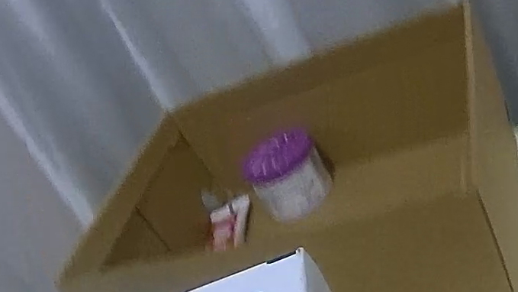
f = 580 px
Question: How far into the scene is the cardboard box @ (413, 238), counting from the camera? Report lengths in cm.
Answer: 25.0 cm.

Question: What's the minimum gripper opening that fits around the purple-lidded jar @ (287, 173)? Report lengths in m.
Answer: 0.058 m.

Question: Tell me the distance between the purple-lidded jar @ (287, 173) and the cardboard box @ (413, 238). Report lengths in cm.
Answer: 20.5 cm.

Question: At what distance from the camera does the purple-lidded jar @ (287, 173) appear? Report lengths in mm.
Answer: 445 mm.

